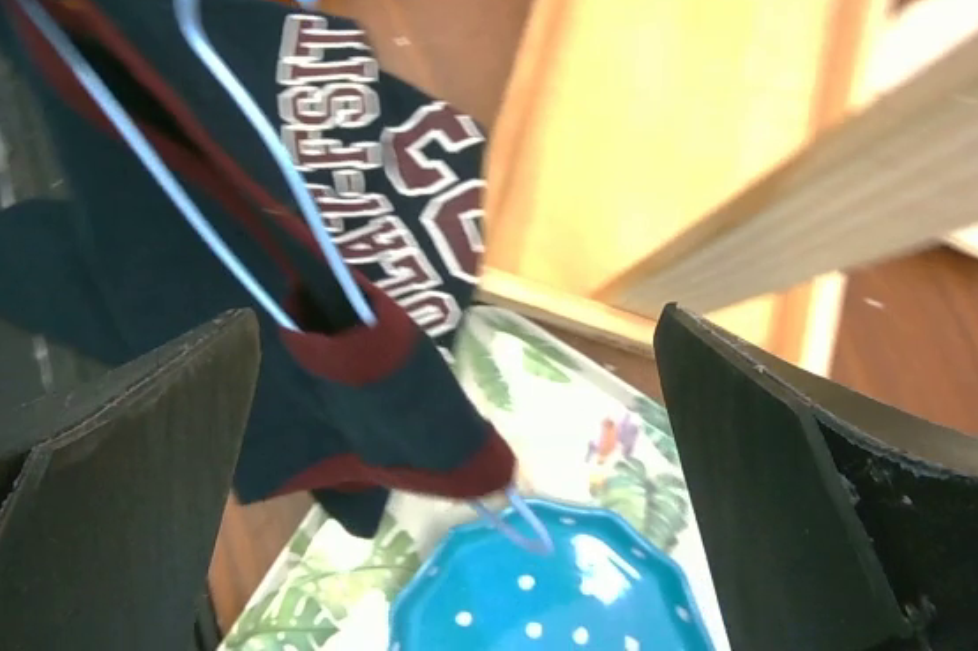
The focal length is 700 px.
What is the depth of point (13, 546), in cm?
6.8
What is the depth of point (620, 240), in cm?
48.0
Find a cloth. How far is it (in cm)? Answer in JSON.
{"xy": [403, 219], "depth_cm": 40.2}
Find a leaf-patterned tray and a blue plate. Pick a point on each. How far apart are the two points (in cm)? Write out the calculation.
Leaf-patterned tray: at (592, 440), depth ≈ 44.8 cm
Blue plate: at (608, 593), depth ≈ 41.5 cm
Gap in the image plane ≈ 8.4 cm
Depth gap = 44.8 − 41.5 = 3.3 cm
Distance = √(gap in the image plane² + depth gap²) = √(8.4² + 3.3²) = 9.0 cm
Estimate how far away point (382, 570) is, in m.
0.425
